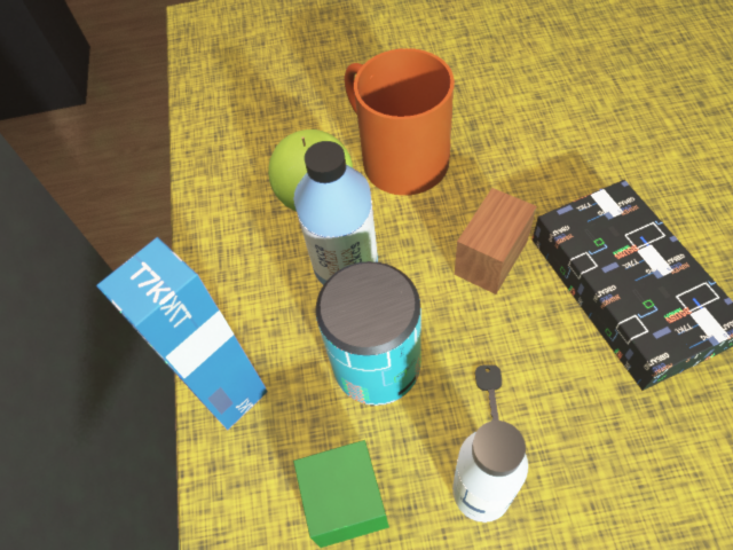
Which is closer: the box at (638,284), the spot at pixel (107,108)?
=> the box at (638,284)
Distance of the can at (371,331) from the lens in m? Round it.
=> 0.43m
If I'm looking through this camera, how far away is the key at (489,385) in m? Round it.
=> 0.51m
